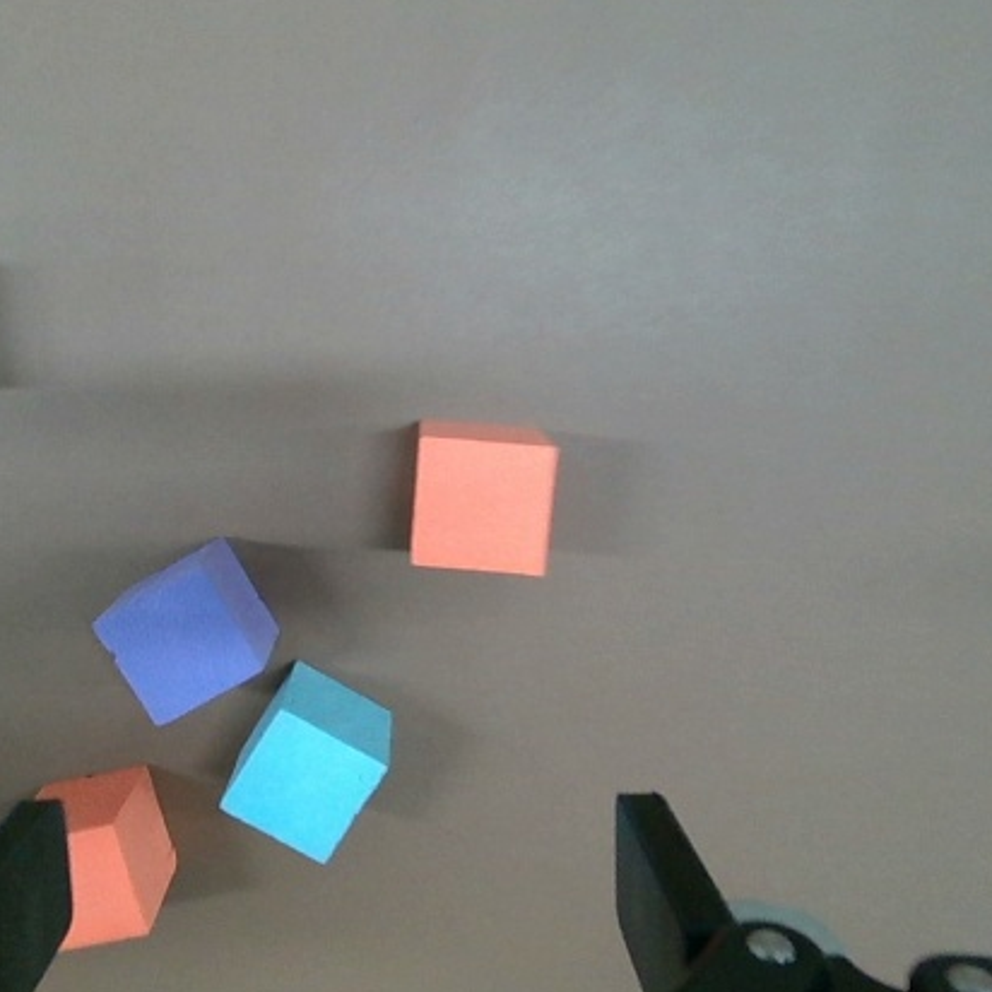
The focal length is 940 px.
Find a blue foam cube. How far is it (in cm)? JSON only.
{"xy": [311, 766], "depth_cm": 44.1}
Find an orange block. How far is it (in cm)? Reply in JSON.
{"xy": [482, 477], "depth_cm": 41.0}
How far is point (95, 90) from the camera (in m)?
0.441
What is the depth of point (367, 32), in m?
0.432
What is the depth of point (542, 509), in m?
0.411
